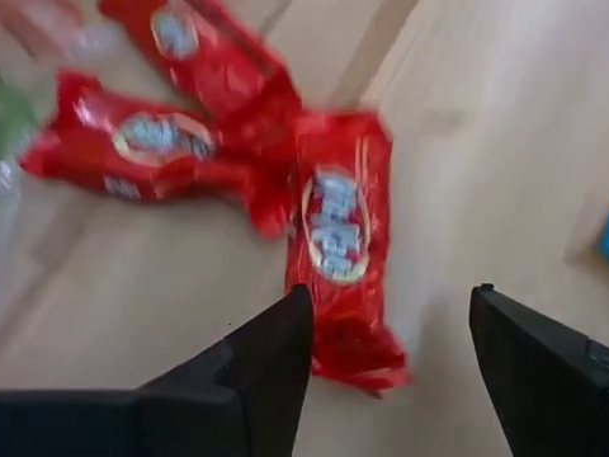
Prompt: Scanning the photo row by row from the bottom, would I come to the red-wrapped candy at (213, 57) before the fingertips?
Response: No.

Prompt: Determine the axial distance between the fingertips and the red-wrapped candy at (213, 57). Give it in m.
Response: Approximately 0.042 metres.

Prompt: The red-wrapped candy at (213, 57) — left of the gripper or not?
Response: yes

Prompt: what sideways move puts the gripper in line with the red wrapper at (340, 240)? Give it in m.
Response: Around 0.015 metres left.

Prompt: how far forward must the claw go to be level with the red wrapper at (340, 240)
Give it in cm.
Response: Still 1.3 centimetres.

